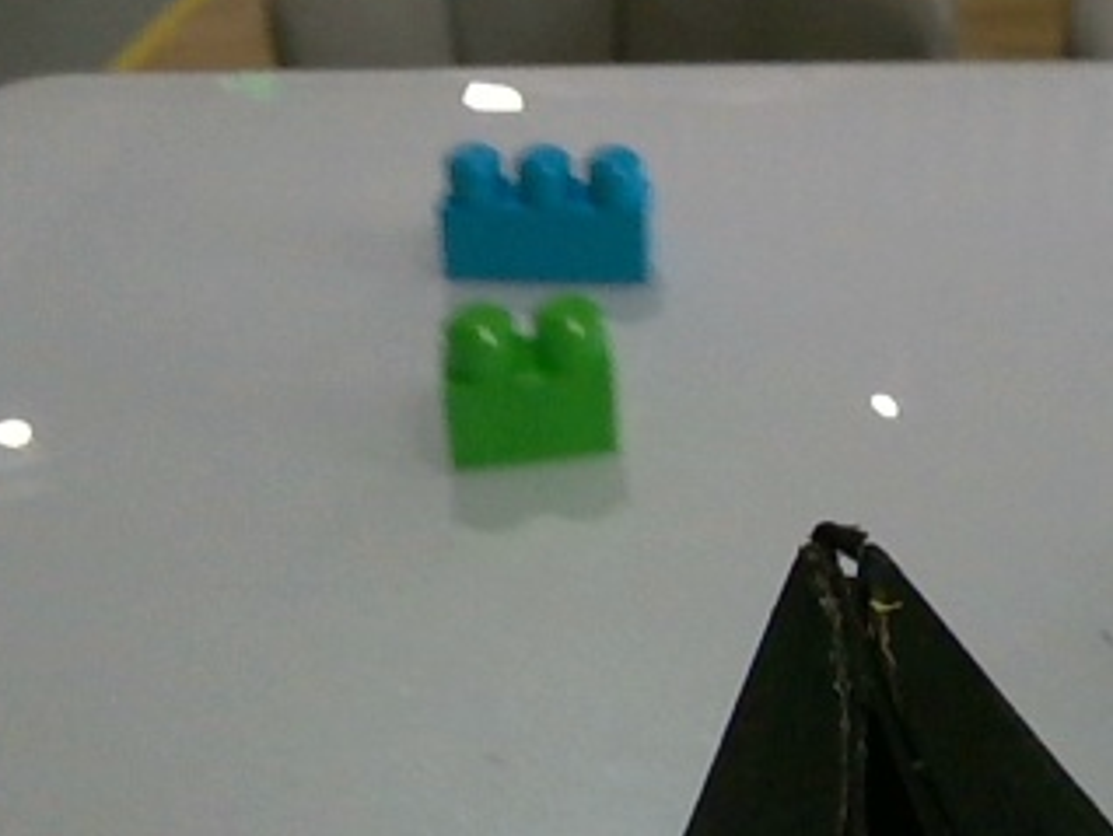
For a two-finger grasp, how wide is the block located at [544, 225] in metres? Use a full sentence.
Answer: A gripper closing on the block located at [544, 225] needs an opening of about 0.06 m.
Estimate the camera's range to the block located at [544, 225]. (in metres) Use a full sentence.
Answer: The block located at [544, 225] sits 0.62 m from the camera.
Quick question, how long is the block located at [544, 225] in metres? Use a full sentence.
Answer: The longest visible dimension of the block located at [544, 225] is 0.09 m.
